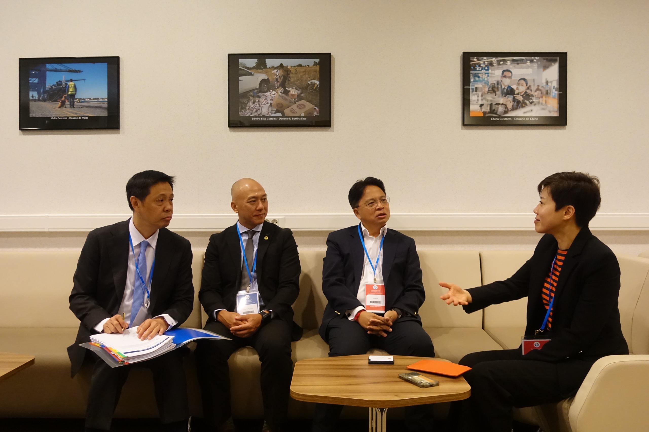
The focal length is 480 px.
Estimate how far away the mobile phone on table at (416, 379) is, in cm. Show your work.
Edge pixels: (398, 375), (438, 384)
Actual span ≈ 15.8 cm
Span in pixels = √((438 - 398)² + (384 - 375)²) = 41 px
Distance = focal length · actual span / span in pixels = 480 · 15.8 / 41 = 185.0 cm
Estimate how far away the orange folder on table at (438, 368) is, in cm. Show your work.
Edge pixels: (406, 366), (471, 368)
Actual span ≈ 26.5 cm
Span in pixels = √((471 - 406)² + (368 - 366)²) = 65 px
Distance = focal length · actual span / span in pixels = 480 · 26.5 / 65 = 195.7 cm
